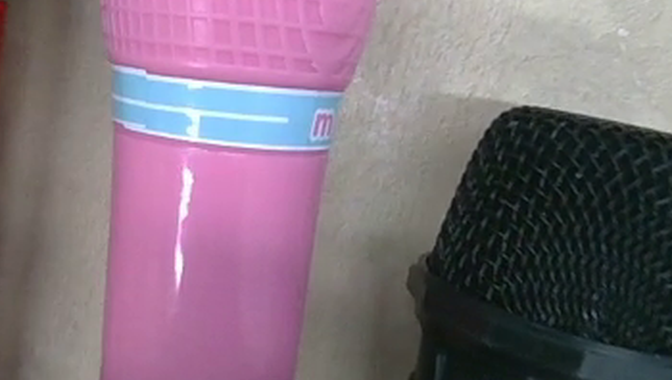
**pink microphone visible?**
Yes

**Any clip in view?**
No

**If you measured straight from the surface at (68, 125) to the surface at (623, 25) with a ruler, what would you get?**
Approx. 11 cm

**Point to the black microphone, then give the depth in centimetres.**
(576, 277), 13 cm

